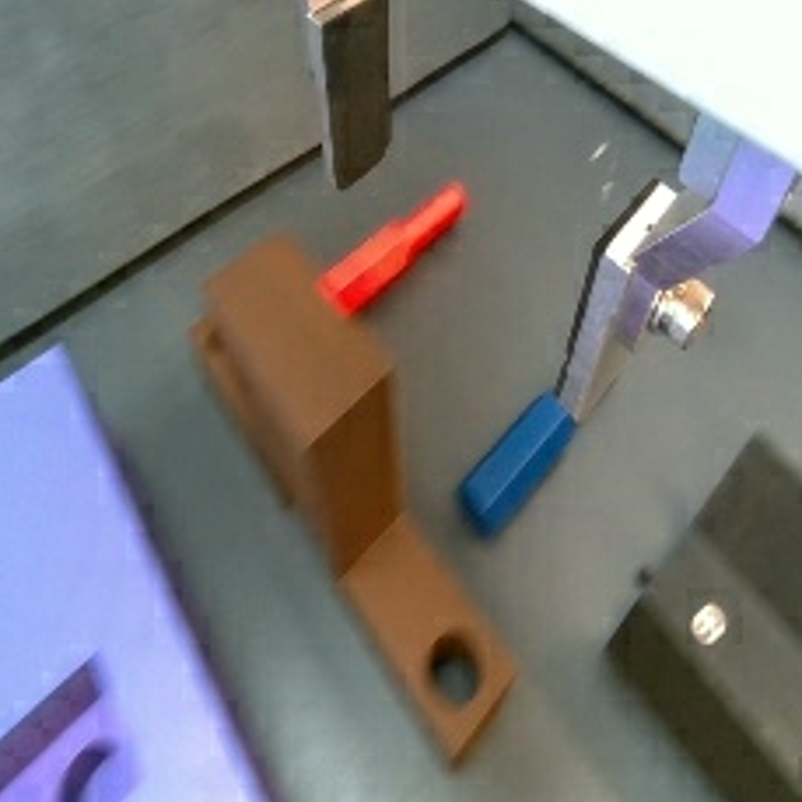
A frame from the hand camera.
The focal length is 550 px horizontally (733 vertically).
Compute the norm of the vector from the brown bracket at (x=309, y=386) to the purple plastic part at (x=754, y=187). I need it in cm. 11.0
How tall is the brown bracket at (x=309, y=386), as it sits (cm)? 10.0
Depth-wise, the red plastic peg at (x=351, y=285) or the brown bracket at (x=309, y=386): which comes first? brown bracket
